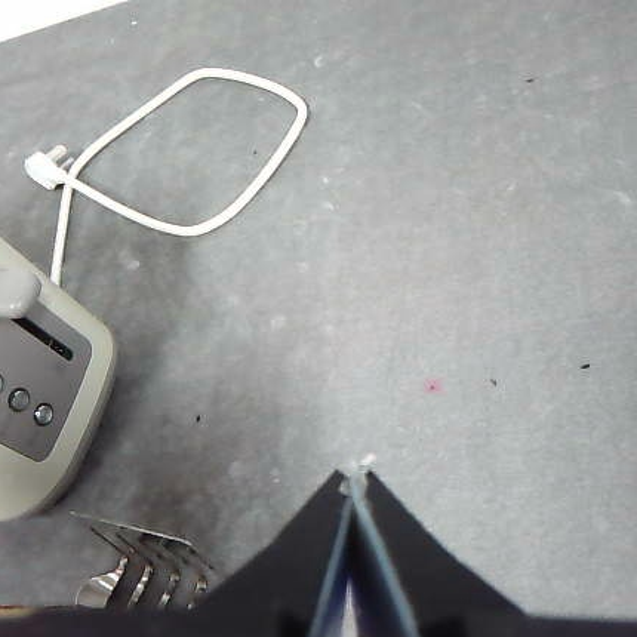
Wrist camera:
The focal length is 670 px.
Viewed through the wrist-mounted camera, the rack located at (147, 575) is displaced vertically from the gripper's boresight by 193 mm down.
The distance from the camera to the rack located at (147, 575) is 396 mm.
Relative to the end effector, the rack located at (147, 575) falls on the left.
